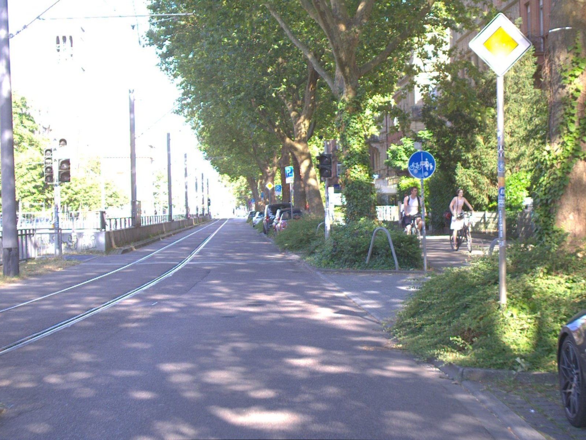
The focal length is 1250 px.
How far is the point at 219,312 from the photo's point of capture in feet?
63.0

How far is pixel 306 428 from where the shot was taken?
29.0 ft

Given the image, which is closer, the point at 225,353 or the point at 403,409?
the point at 403,409

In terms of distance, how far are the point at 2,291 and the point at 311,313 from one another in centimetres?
811

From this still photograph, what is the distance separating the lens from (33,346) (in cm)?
1455

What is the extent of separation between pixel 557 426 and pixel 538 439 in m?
0.52

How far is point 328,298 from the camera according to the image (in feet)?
73.7

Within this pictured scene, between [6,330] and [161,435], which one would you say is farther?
[6,330]

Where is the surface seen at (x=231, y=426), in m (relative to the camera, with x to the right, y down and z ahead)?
(-0.44, 1.46, 8.96)

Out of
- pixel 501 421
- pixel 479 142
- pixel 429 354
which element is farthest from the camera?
pixel 479 142

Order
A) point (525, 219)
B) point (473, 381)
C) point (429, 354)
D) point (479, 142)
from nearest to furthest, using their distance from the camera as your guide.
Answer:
point (473, 381)
point (429, 354)
point (525, 219)
point (479, 142)

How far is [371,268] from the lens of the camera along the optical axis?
28223 mm

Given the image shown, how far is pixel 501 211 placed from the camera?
5058 cm

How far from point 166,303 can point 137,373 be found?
9051mm

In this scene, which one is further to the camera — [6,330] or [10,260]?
[10,260]

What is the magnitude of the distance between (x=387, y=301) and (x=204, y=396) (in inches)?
413

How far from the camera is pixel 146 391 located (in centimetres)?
1088

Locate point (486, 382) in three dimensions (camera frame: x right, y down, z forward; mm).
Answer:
(1601, 1341, 10435)

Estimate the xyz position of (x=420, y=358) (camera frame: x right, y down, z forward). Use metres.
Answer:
(1.26, 1.36, 12.44)

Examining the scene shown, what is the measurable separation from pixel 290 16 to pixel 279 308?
20.1m

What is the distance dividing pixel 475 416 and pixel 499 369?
126 cm

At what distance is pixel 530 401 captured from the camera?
392 inches

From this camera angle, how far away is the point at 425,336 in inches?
534
